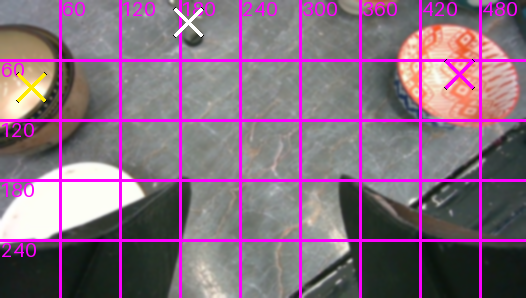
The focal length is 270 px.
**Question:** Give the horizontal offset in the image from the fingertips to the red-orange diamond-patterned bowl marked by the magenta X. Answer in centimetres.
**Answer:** Right 22.1 cm.

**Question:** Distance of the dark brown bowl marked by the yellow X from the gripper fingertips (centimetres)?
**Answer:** 26.2 cm.

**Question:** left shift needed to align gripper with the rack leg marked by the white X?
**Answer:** Yep.

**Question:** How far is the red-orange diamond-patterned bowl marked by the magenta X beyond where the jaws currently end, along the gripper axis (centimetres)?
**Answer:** 17.5 cm.

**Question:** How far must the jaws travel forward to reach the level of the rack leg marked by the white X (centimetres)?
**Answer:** 22.4 cm.

